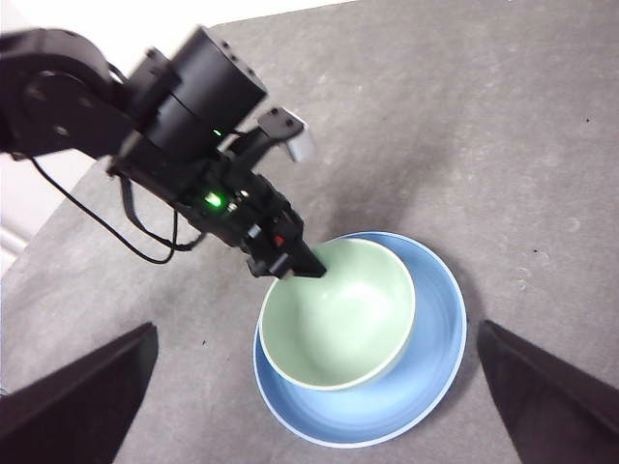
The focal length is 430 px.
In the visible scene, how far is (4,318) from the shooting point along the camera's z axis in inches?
26.59

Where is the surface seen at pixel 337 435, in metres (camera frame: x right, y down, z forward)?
(0.016, 0.163, 0.349)

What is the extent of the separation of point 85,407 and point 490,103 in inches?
20.49

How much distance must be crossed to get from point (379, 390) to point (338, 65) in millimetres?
509

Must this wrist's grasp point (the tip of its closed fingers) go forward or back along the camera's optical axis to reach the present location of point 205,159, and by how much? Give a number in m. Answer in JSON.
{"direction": "forward", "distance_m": 0.179}

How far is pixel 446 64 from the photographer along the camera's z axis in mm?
582

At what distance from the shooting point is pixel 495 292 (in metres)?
0.382

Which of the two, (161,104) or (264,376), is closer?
(161,104)

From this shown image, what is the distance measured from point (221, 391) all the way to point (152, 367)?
0.345 metres

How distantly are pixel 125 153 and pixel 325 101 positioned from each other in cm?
41.8

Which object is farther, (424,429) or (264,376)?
(264,376)

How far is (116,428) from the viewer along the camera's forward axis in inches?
4.02

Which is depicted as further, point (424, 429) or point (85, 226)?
point (85, 226)

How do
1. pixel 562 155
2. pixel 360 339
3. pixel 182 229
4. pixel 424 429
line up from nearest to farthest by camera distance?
pixel 424 429, pixel 360 339, pixel 562 155, pixel 182 229

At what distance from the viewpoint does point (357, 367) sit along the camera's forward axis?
1.240ft

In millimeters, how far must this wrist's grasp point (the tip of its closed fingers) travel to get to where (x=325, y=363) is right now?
280

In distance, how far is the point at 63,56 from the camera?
240mm

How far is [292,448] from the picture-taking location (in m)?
0.379

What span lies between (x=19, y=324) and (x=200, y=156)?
1.771ft

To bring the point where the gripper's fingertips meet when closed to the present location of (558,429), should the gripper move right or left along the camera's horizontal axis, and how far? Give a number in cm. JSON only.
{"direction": "right", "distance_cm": 4.7}

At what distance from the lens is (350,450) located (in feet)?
1.179

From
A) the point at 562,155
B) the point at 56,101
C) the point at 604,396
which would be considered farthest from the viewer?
the point at 562,155

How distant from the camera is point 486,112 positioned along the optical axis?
504mm

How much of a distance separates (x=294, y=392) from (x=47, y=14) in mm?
1185

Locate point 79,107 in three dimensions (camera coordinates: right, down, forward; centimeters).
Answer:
(-13.9, -7.2, 25.6)

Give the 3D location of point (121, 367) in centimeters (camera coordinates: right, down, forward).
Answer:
(-4.6, 3.2, 10.3)

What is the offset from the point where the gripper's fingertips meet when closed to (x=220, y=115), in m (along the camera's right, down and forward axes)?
(-0.063, -0.103, 0.156)
